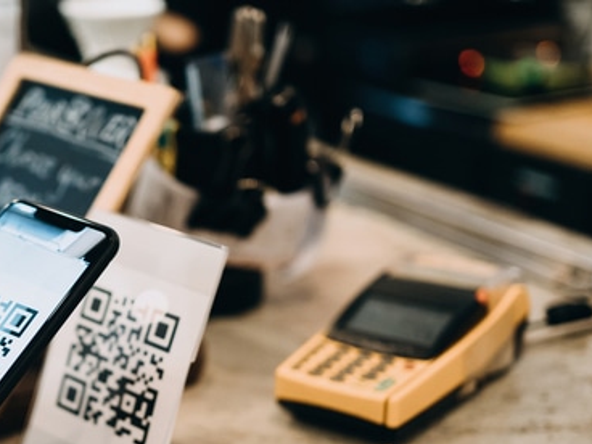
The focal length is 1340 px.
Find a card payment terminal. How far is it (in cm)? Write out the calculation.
Pixel: (407, 348)
Edges: (275, 396), (526, 300)
Apparent size = sqrt((526 - 275)**2 + (396 - 300)**2) = 269 px
Physical size ~ 14.8 cm
Distance from the camera = focal length * physical size / apparent size = 1340 * 14.8 / 269 = 73.7 cm
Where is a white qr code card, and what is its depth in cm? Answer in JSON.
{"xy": [124, 372], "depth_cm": 67.0}
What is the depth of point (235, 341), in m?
0.84
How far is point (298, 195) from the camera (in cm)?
83.5
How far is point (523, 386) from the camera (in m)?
0.77
